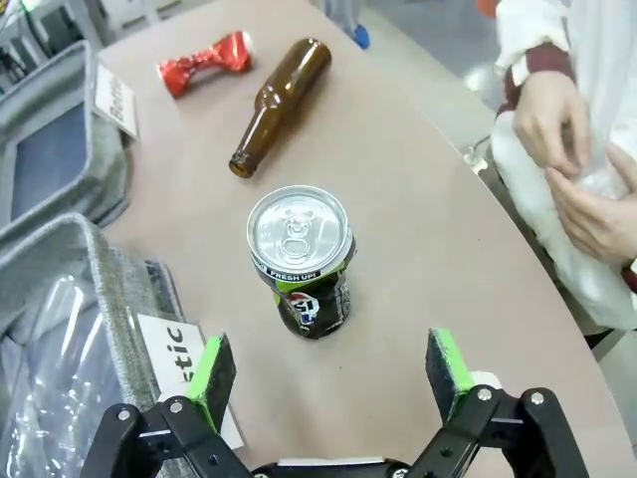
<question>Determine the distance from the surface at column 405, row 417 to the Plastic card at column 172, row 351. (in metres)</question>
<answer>0.184 metres</answer>
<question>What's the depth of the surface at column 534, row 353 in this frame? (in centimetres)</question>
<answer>27.0 centimetres</answer>
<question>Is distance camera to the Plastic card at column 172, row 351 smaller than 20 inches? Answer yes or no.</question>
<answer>Yes</answer>
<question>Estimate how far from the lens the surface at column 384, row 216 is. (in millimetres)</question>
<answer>334 millimetres</answer>
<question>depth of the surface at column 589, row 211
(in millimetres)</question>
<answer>234 millimetres</answer>
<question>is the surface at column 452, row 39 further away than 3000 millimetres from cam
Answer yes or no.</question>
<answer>No</answer>
